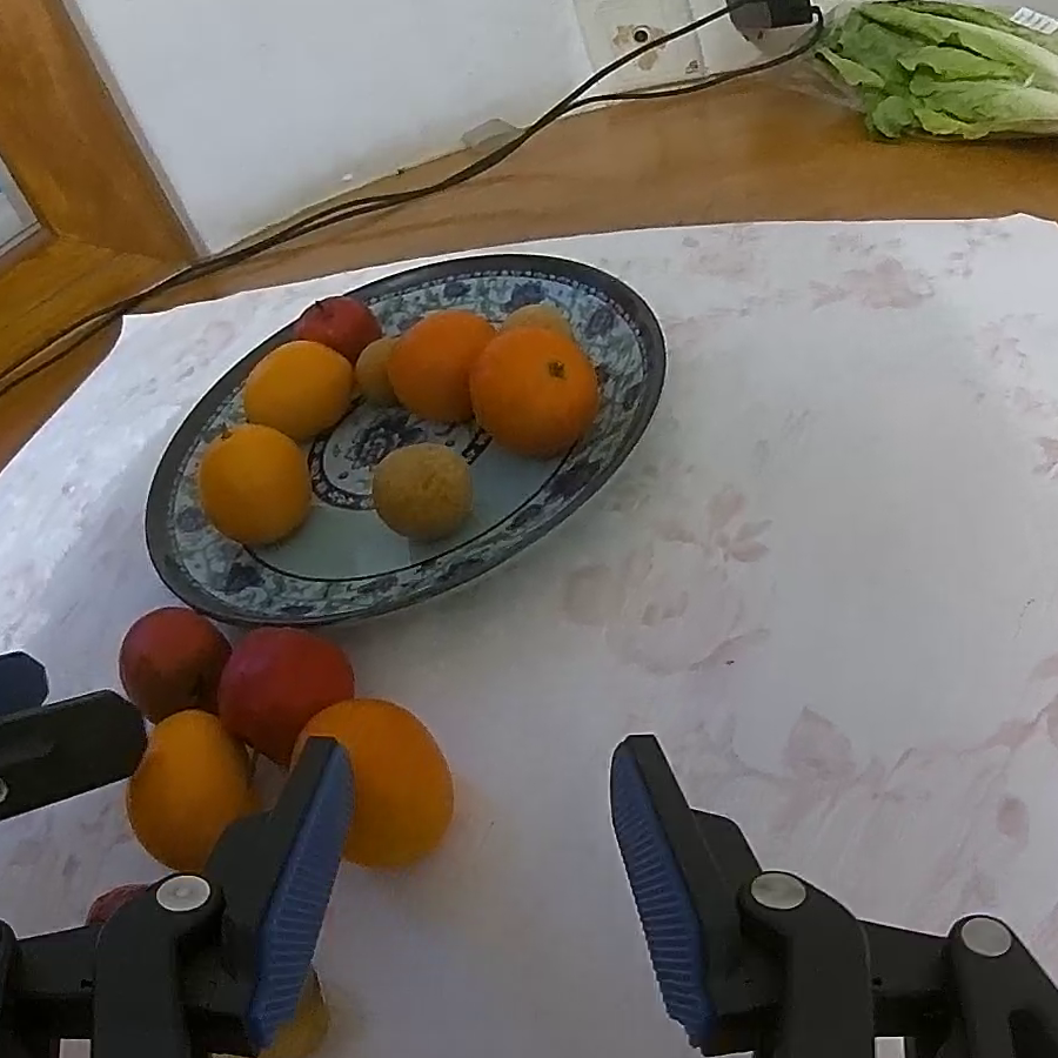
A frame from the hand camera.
Operator: So in this shot, is the yellow fruit located at (252, 476) right or left of the orange located at (533, 381)? Answer in JSON.
Robot: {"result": "left"}
Operator: Does the orange located at (533, 381) span more than 50 mm in width? Answer in JSON.
Robot: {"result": false}
